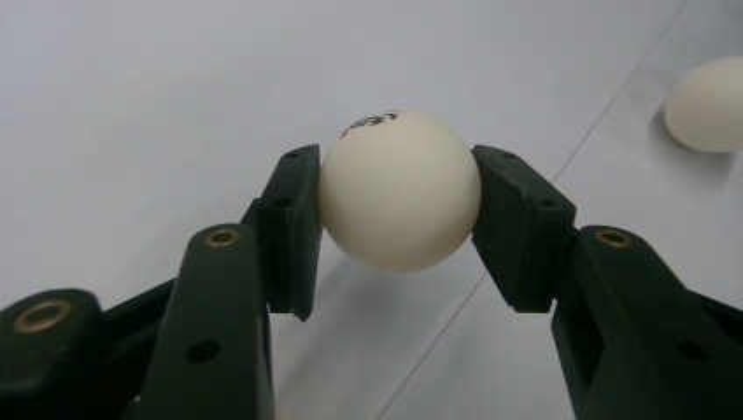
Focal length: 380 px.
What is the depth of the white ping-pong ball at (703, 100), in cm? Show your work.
Real size ≈ 3.6 cm
Edges: (703, 65), (703, 151)
Size in the image = 151 - 65 = 86 px
Depth = focal length * real size / size in the image = 380 * 3.6 / 86 = 15.9 cm
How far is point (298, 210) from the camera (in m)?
0.081
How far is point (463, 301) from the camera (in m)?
0.141
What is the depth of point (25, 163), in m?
0.143
